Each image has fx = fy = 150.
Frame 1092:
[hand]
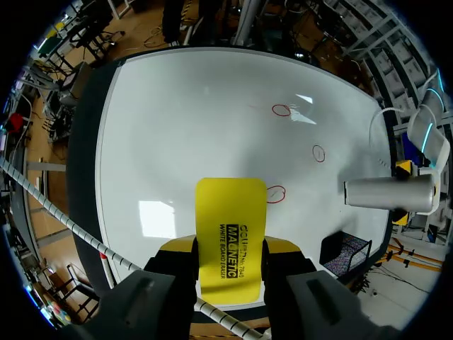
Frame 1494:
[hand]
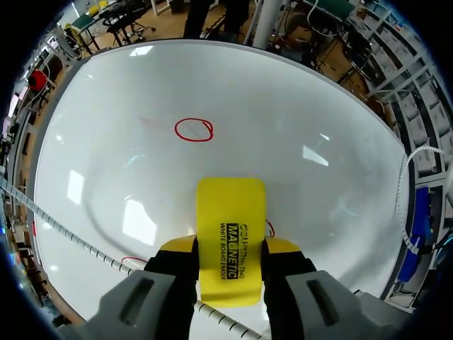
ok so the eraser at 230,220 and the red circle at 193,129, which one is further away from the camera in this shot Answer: the red circle
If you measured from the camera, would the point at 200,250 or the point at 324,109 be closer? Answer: the point at 200,250
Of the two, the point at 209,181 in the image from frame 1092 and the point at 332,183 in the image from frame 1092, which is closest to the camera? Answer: the point at 209,181 in the image from frame 1092
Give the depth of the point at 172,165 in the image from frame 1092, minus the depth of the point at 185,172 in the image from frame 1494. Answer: 9.9 cm
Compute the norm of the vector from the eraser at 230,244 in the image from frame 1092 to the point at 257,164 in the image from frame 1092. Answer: 17.2 cm
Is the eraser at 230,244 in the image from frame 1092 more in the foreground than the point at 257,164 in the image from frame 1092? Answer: yes
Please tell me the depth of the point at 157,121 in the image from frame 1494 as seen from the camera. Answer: 13.4 cm
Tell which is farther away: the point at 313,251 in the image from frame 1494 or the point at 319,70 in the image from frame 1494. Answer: the point at 319,70 in the image from frame 1494
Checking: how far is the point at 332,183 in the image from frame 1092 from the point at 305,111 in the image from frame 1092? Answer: 16.0 cm
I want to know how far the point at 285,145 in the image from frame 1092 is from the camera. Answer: 25.3 cm
